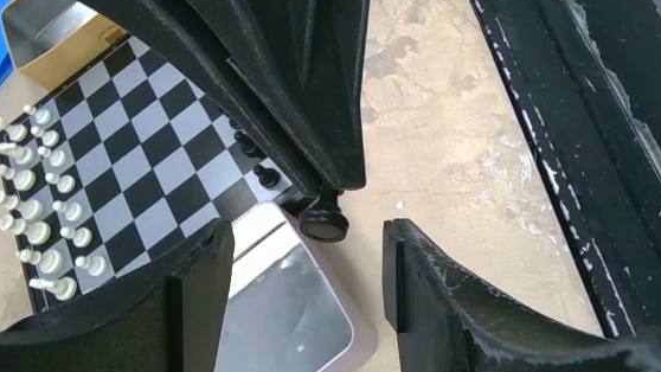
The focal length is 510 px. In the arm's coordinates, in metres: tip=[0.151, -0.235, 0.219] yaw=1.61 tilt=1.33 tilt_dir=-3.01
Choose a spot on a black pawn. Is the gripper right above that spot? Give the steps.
Black pawn: at (323, 219)
Spot straight below the gripper: (325, 242)
Gap right in the image ≈ 0.001 m
Gap up in the image ≈ 0.006 m
Image right, in the arm's axes = (cos(yaw), sin(yaw)) = (cos(1.61), sin(1.61)) = (-0.039, 0.999)
Image up, in the arm's axes = (-sin(yaw), cos(yaw)) = (-0.999, -0.039)
Move = gap right × image right + gap up × image up = 0.001 × (-0.039, 0.999) + 0.006 × (-0.999, -0.039) = (-0.006, 0.001) m
Target = tip + move = (0.151, -0.235) + (-0.006, 0.001) = (0.145, -0.234) m
Distance to move = √((-0.006)² + 0.001²) = 0.006 m
Lined up (within 0.02 m)? 0.006 < 0.02, so yes
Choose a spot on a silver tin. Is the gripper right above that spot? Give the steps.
Silver tin: at (287, 333)
Spot straight below the gripper: (325, 242)
Gap right in the image ≈ -0.107 m
Gap up in the image ≈ 0.002 m
Image right, in the arm's axes = (cos(yaw), sin(yaw)) = (cos(1.61), sin(1.61)) = (-0.039, 0.999)
Image up, in the arm's axes = (-sin(yaw), cos(yaw)) = (-0.999, -0.039)
Move = gap right × image right + gap up × image up = -0.107 × (-0.039, 0.999) + 0.002 × (-0.999, -0.039) = (0.002, -0.107) m
Target = tip + move = (0.151, -0.235) + (0.002, -0.107) = (0.153, -0.342) m
Distance to move = √(0.002² + (-0.107)²) = 0.107 m
Lined up (within 0.02 m)? 0.107 ≥ 0.02, so no
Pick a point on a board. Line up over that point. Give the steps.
Board: at (141, 153)
Spot straight below the gripper: (325, 242)
Gap right in the image ≈ -0.244 m
Gap up in the image ≈ 0.154 m
Image right, in the arm's axes = (cos(yaw), sin(yaw)) = (cos(1.61), sin(1.61)) = (-0.039, 0.999)
Image up, in the arm's axes = (-sin(yaw), cos(yaw)) = (-0.999, -0.039)
Move = gap right × image right + gap up × image up = -0.244 × (-0.039, 0.999) + 0.154 × (-0.999, -0.039) = (-0.144, -0.250) m
Target = tip + move = (0.151, -0.235) + (-0.144, -0.250) = (0.007, -0.485) m
Distance to move = √((-0.144)² + (-0.250)²) = 0.289 m
Lined up already (within 0.02 m)? 0.289 ≥ 0.02, so no
